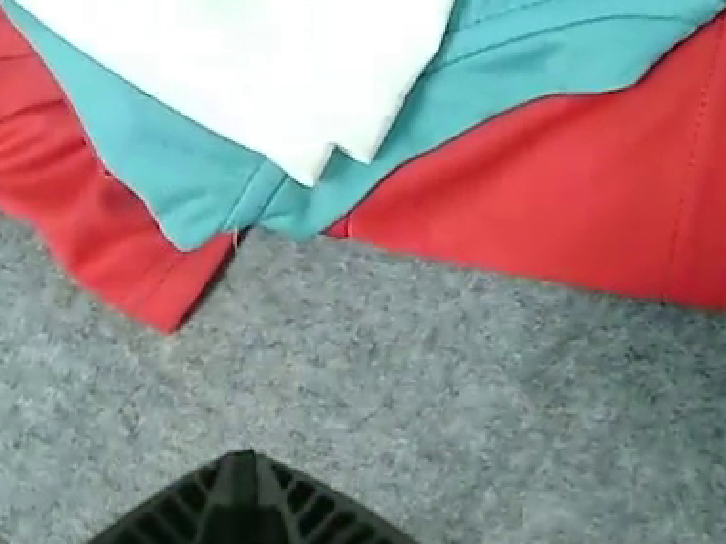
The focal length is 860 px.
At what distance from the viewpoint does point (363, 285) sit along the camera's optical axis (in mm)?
252

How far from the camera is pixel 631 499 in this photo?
0.787ft

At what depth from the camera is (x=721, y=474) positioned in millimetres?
236

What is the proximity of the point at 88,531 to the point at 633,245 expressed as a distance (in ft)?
0.609

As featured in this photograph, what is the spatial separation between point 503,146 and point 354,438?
0.307 feet

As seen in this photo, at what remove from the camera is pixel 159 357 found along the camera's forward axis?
0.861 feet

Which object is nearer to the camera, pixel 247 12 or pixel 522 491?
pixel 247 12

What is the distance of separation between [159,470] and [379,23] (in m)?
0.147

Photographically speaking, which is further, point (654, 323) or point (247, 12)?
point (654, 323)

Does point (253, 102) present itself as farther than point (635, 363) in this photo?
No

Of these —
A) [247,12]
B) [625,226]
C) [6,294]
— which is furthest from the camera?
[6,294]

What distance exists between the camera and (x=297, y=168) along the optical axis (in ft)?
0.724

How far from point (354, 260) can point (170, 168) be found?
0.205 feet

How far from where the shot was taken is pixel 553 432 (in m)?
0.244

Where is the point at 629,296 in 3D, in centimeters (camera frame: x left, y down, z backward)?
(-7.3, 0.7, -24.1)

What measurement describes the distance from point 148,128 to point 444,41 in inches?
3.22

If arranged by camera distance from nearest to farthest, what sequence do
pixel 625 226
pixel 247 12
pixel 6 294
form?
pixel 247 12, pixel 625 226, pixel 6 294

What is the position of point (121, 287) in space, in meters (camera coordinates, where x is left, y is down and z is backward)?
(0.073, 0.005, -0.256)

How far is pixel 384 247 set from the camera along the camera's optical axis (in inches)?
9.64

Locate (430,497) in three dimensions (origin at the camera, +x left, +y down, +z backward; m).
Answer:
(-0.020, 0.066, -0.249)

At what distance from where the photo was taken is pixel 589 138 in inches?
9.42

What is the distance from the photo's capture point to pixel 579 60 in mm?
231
